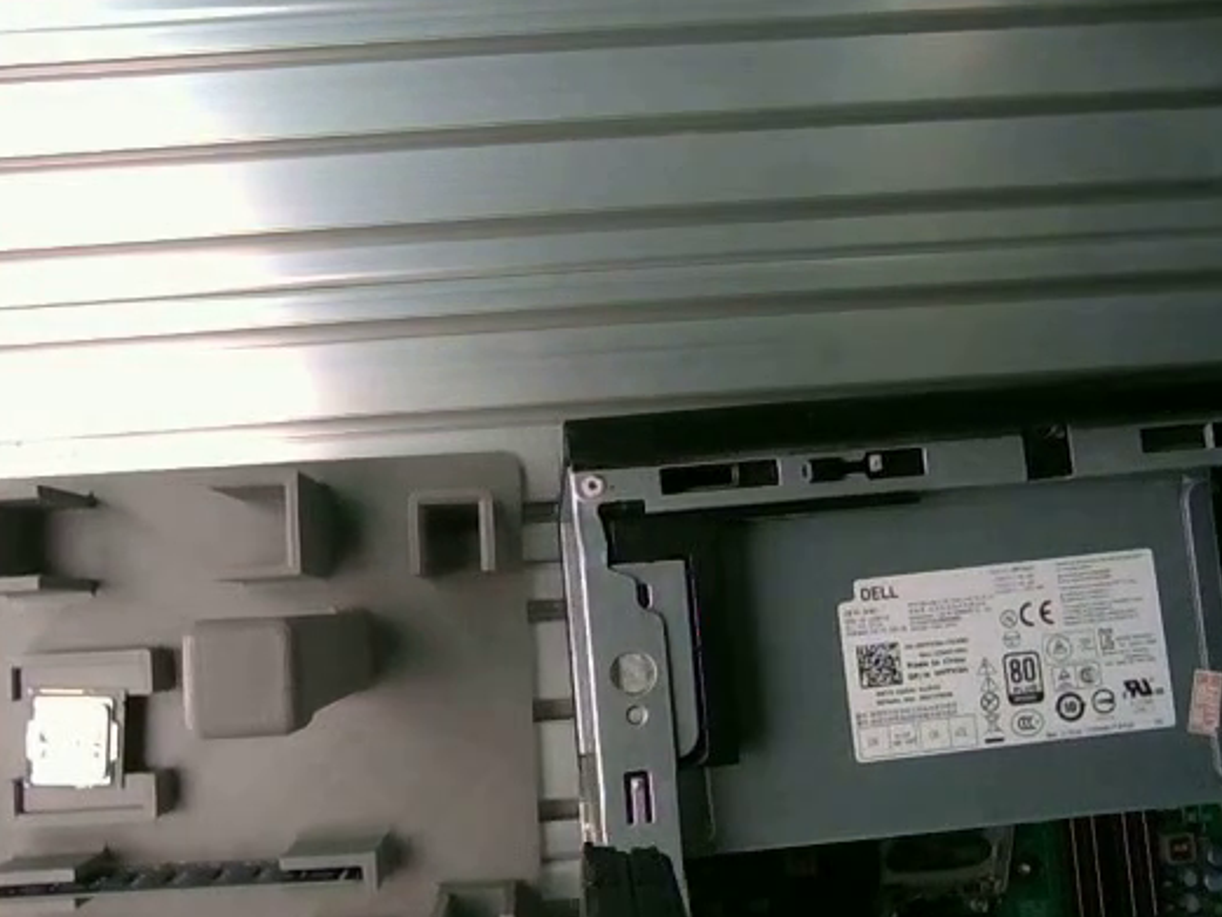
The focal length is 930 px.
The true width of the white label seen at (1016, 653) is 4.2 cm.
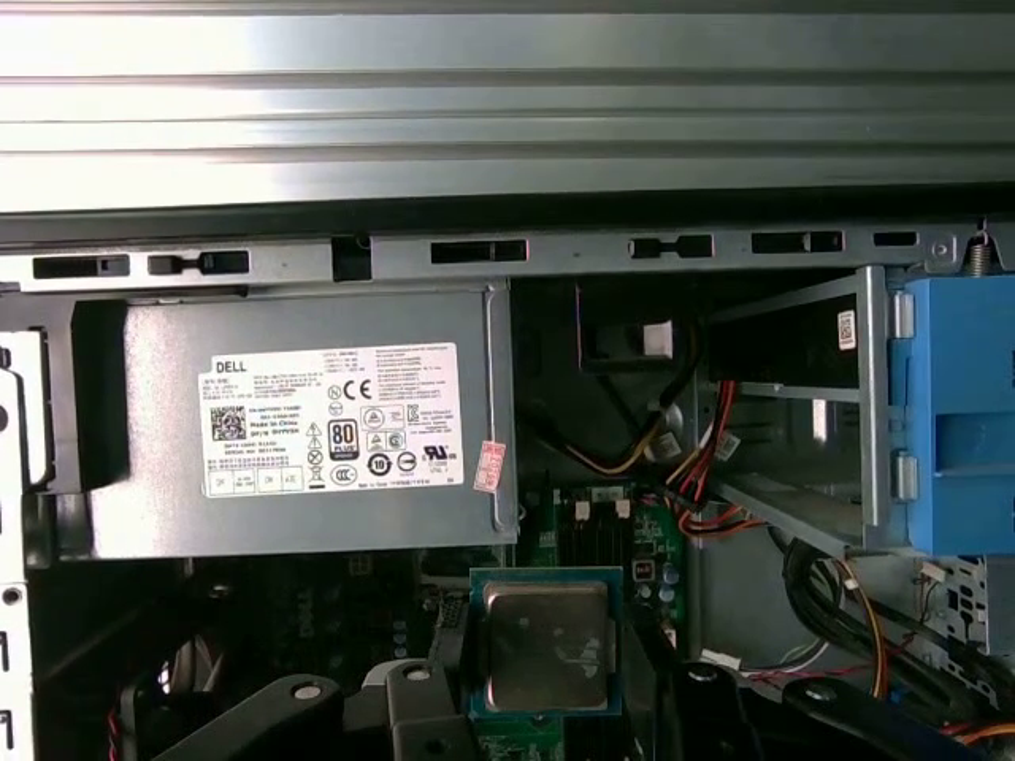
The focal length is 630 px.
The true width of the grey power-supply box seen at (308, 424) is 7.6 cm.
